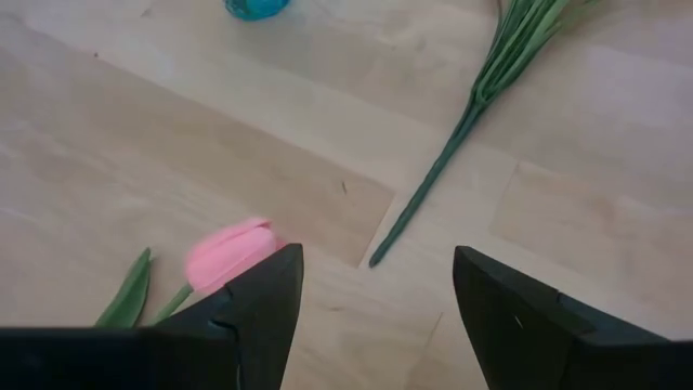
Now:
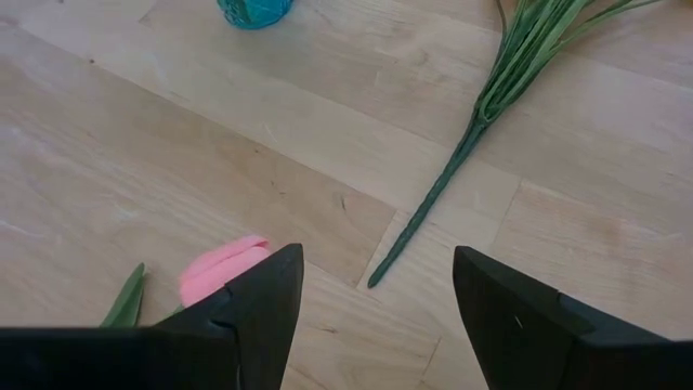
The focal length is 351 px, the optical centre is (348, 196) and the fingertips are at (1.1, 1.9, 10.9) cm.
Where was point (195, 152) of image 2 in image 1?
[199, 141]
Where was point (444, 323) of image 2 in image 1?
[444, 300]
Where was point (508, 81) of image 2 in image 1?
[503, 65]
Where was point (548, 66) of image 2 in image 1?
[544, 49]
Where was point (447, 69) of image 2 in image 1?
[445, 54]
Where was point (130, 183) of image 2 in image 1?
[135, 172]
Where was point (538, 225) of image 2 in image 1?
[536, 204]
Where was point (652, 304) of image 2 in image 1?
[650, 280]
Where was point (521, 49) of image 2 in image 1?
[516, 33]
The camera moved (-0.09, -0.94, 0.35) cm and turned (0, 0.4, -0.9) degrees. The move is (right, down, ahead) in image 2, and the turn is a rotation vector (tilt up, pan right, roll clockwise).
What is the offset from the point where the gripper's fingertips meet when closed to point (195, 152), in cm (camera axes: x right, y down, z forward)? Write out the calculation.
Same point in image 1: (199, 141)
Lens distortion: small
With the camera's turn undone = (199, 141) rotated by (0, -0.4, 0.9) degrees = (197, 138)
Disparity in y = 138 − 152 = -14 px
Pixels from centre = 138 − 196 = -58 px
Depth = (focal length × move down − pixels from centre × move ahead) / disparity = (351 × (-0.94) − (-58) × 0.35) / (-14) = (-329.94 − (-20.3)) / (-14) = -309.64 / (-14) = 22.1 cm
Right of the camera = (x − centre x) × depth / focal length = (195 − 348) × 22.1 / 351 = -9.6 cm
Down from the camera = (y − centre y) × depth / focal length = (152 − 196) × 22.1 / 351 = -2.8 cm
Offset = (right, down, depth) − fingertips = (-9.6, -2.8, 22.1) − (1.1, 1.9, 10.9) = (-10.7, -4.7, 11.2) cm
Between the fingers? no
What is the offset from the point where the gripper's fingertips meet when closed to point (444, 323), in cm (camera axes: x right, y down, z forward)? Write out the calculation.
Same point in image 1: (444, 300)
Lens distortion: small
With the camera's turn undone = (444, 300) rotated by (0, -0.4, 0.9) degrees = (440, 301)
Disparity in y = 301 − 323 = -22 px
Pixels from centre = 301 − 196 = 105 px
Depth = (focal length × move down − pixels from centre × move ahead) / disparity = (351 × (-0.94) − 105 × 0.35) / (-22) = (-329.94 − 36.75) / (-22) = -366.69 / (-22) = 16.7 cm
Right of the camera = (x − centre x) × depth / focal length = (444 − 348) × 16.7 / 351 = 4.6 cm
Down from the camera = (y − centre y) × depth / focal length = (323 − 196) × 16.7 / 351 = 6.0 cm
Offset = (right, down, depth) − fingertips = (4.6, 6.0, 16.7) − (1.1, 1.9, 10.9) = (3.5, 4.1, 5.8) cm
Between the fingers? no
